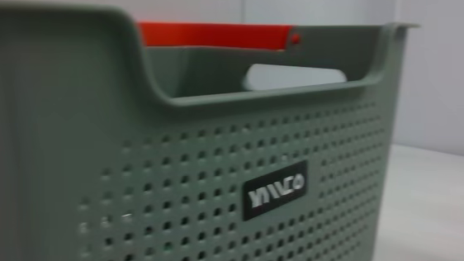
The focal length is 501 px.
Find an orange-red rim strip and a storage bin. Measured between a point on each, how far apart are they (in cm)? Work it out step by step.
Orange-red rim strip: pixel (216, 34), depth ≈ 51.3 cm
Storage bin: pixel (184, 238), depth ≈ 23.7 cm
Offset across the image ≈ 17.1 cm
Depth offset = 51.3 - 23.7 = 27.6 cm
Distance = sqrt(offset across the image^2 + depth offset^2) = sqrt(17.1^2 + 27.6^2) = 32.5 cm
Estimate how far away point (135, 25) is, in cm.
18.6
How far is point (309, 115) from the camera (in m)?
0.283
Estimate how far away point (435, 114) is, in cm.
83.4
